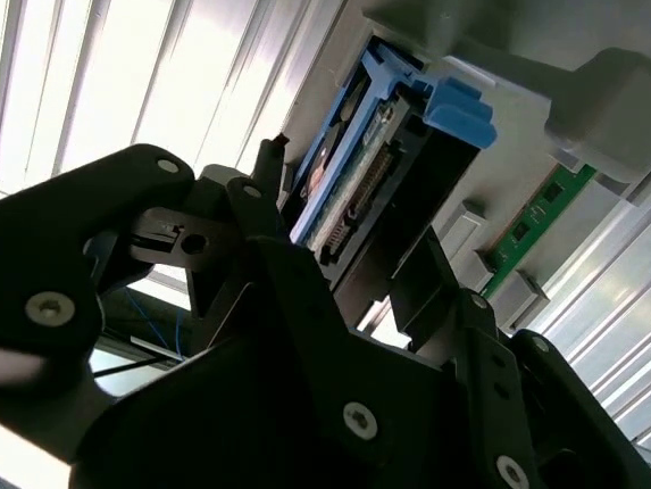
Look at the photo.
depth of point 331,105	24.8 centimetres.
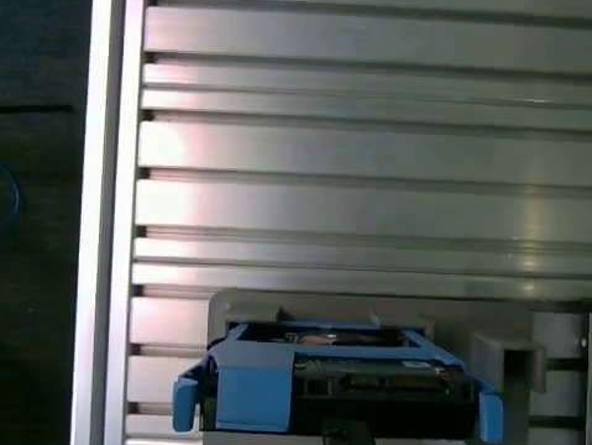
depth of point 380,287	32.9 centimetres.
